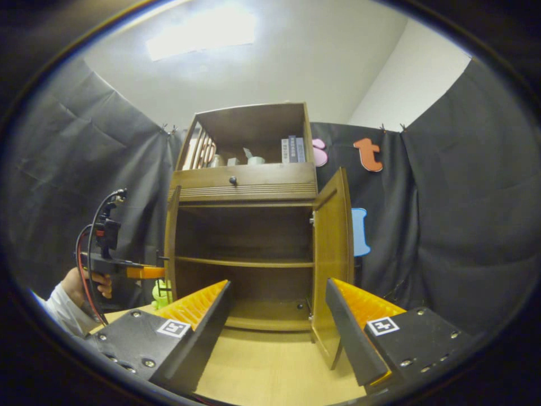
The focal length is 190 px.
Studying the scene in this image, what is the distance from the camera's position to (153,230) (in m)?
0.849

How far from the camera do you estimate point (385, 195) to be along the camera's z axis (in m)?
0.797

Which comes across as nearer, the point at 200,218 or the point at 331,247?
the point at 331,247

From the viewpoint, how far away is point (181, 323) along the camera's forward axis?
6.5 cm

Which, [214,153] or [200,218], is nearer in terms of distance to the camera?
[200,218]

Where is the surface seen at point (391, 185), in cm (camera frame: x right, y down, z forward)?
(64.8, -11.0, 80.3)

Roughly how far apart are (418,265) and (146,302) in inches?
60.49

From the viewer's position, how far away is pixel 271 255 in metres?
0.698

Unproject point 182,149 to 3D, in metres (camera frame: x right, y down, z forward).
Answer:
(-0.363, -0.250, 0.653)

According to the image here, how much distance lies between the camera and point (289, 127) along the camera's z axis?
830mm

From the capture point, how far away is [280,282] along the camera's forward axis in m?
0.677

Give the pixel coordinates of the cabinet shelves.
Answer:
[243,261]

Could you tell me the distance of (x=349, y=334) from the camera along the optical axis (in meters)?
0.069

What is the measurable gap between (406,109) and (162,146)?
1.676 meters

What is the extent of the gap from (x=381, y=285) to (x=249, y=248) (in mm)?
693

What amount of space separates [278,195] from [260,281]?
446 millimetres

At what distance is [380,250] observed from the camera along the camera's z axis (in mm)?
735

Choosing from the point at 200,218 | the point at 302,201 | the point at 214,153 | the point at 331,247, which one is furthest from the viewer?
the point at 214,153
